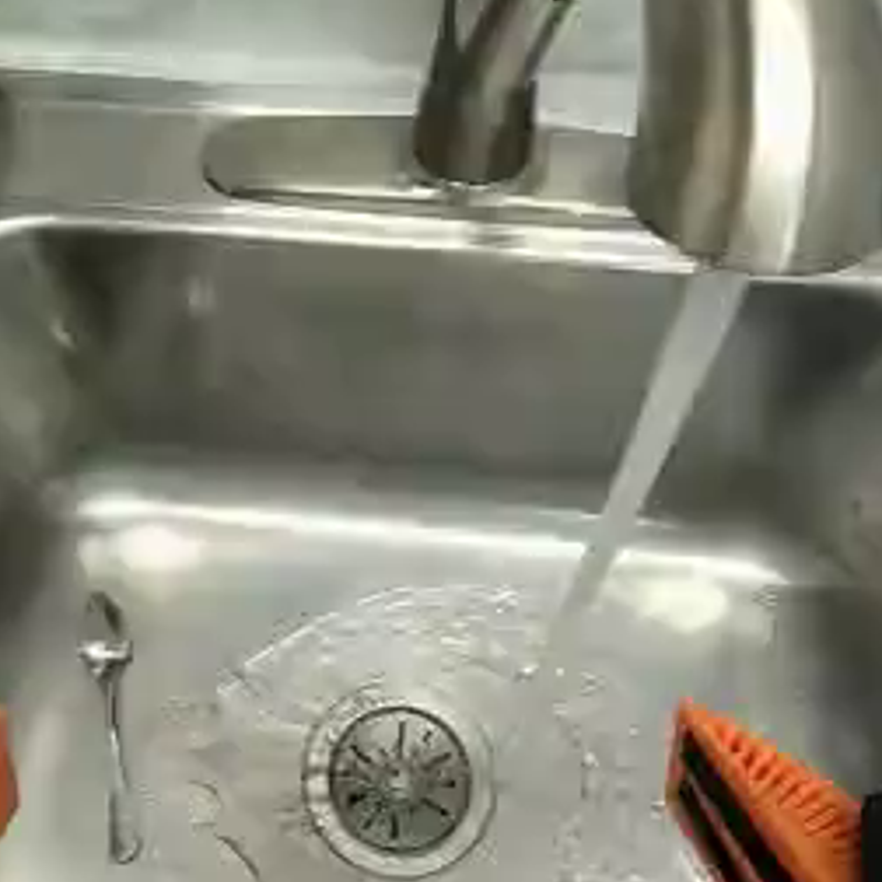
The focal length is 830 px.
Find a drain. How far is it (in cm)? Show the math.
Location: (397, 782)
Opposite edges: (397, 694), (397, 876)
Size in pixels = 876 - 694 = 182 px
True size ≈ 10.5 cm
Distance from the camera = focal length · true size / size in pixels = 830 · 10.5 / 182 = 47.9 cm
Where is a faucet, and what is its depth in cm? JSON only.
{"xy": [785, 152], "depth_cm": 15.6}
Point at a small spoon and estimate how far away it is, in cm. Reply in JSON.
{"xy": [103, 649], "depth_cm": 52.0}
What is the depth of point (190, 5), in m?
0.43
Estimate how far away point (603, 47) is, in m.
0.42
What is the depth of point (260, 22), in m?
0.43
